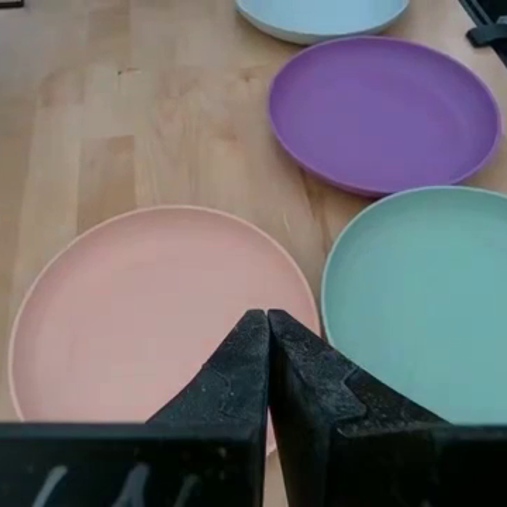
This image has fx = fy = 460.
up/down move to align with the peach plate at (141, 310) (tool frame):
down 4 in
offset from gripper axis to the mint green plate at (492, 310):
right 7 in / down 3 in
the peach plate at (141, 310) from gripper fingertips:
9 in
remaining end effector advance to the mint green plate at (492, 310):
7 in
